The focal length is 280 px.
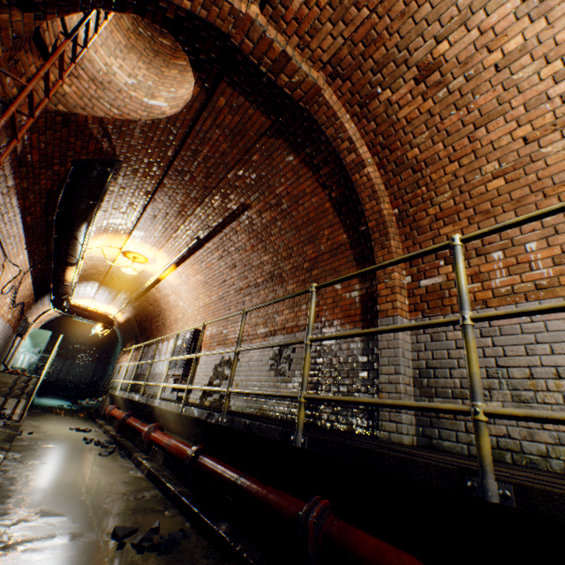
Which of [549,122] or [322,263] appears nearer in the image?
[549,122]

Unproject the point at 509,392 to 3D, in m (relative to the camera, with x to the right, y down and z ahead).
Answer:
(1.91, 0.93, 2.38)

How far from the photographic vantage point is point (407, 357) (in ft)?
10.2

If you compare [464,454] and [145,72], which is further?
[145,72]

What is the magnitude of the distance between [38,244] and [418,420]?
26.1 feet

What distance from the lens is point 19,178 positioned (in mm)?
3961

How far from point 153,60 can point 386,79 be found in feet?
12.3

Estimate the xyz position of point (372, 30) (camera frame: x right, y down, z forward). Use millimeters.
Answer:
(934, -2628, 2945)

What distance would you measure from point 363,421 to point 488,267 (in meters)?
2.16

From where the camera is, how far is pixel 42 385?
1847cm

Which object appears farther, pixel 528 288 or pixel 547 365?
pixel 528 288

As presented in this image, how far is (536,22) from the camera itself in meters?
2.42

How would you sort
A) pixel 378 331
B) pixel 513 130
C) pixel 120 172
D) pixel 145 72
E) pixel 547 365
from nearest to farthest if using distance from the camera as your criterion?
pixel 378 331, pixel 547 365, pixel 513 130, pixel 145 72, pixel 120 172

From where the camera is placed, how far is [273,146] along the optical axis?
14.4 feet

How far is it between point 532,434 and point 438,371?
0.82 m

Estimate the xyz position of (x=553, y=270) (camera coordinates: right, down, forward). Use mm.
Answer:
(2320, -102, 2414)

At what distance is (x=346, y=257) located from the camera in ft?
14.2

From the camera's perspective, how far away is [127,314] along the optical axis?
14.6 metres

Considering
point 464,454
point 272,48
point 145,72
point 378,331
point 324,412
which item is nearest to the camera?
point 378,331

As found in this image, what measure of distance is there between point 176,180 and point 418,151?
4.12 meters

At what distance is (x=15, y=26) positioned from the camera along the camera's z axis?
2320 mm

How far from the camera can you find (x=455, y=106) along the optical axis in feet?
9.81

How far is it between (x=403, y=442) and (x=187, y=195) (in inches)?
211
